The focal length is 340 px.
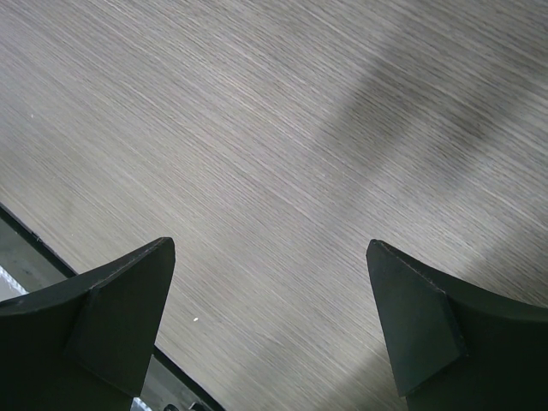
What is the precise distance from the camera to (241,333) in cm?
34.0

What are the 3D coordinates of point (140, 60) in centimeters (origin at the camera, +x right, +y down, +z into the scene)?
(-11.0, -11.9, 27.3)

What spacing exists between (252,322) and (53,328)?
0.274 m

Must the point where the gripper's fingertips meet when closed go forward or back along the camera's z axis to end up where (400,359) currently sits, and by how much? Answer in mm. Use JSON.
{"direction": "back", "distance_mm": 38}

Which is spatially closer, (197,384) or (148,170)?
(148,170)

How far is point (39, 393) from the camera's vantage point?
0.229ft

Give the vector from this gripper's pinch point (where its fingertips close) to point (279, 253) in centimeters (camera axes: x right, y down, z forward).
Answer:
(0.6, 2.2, 13.2)

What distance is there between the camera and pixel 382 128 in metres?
0.211

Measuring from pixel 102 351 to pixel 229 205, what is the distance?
20.2 centimetres

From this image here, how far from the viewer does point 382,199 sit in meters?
0.227

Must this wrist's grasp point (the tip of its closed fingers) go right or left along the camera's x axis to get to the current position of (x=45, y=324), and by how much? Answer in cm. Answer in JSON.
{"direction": "left", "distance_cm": 4.4}

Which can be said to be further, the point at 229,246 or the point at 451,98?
the point at 229,246

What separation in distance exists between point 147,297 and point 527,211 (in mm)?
207

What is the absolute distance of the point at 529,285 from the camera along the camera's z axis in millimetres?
206

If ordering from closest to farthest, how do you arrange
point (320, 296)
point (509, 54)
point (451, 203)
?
point (509, 54)
point (451, 203)
point (320, 296)

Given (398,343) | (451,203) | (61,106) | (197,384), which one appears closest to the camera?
(398,343)

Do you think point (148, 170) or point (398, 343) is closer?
point (398, 343)

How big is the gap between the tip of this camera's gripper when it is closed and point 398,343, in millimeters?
65

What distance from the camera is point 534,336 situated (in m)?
0.054

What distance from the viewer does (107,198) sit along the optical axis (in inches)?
14.06

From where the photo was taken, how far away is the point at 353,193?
235 millimetres

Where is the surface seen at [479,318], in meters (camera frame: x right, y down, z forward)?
(0.042, 0.023, 0.068)

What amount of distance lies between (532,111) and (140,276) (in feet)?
0.673

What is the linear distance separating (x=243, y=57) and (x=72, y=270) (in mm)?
381

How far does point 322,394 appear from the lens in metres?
0.321

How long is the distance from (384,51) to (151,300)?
181mm

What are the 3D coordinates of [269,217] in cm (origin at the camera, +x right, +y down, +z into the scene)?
(-0.5, 1.0, 27.3)
